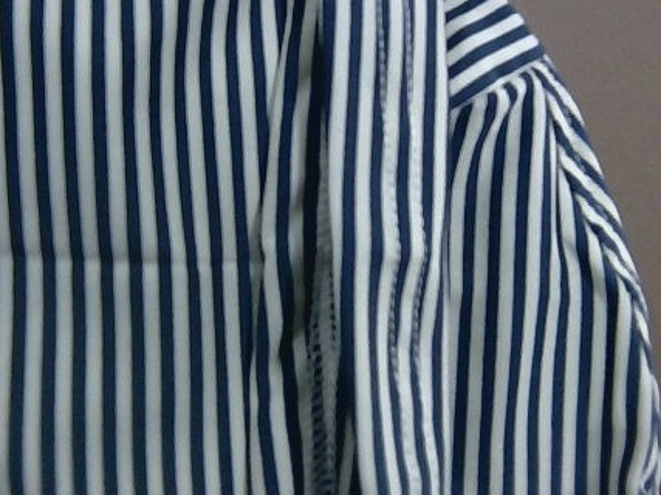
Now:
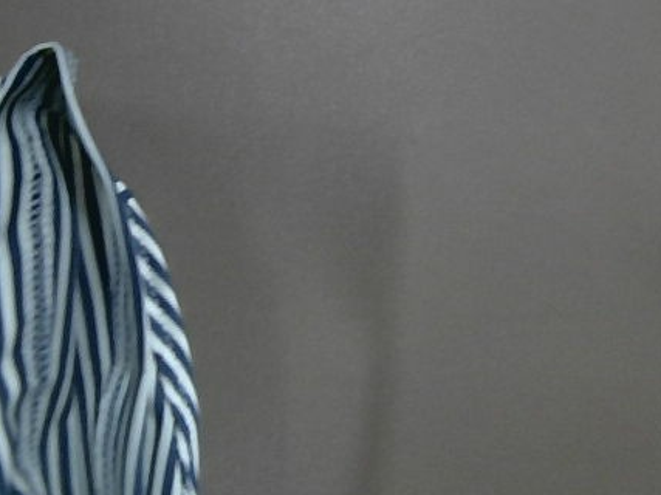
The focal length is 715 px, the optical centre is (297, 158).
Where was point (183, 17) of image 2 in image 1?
out of view
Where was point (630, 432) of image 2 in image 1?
out of view
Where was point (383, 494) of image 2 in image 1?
out of view
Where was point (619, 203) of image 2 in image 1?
out of view
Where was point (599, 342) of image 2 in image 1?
out of view
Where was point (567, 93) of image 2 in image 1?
out of view
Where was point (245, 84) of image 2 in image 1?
out of view
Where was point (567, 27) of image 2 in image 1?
out of view
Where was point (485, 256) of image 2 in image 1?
out of view
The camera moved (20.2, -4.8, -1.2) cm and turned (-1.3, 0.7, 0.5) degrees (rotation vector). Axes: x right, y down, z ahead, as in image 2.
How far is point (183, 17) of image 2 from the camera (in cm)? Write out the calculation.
Same point in image 1: out of view, so can't triangulate
Depth ≈ 22.5 cm
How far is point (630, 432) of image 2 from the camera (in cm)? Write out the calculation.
Same point in image 1: out of view, so can't triangulate
Depth ≈ 23.8 cm
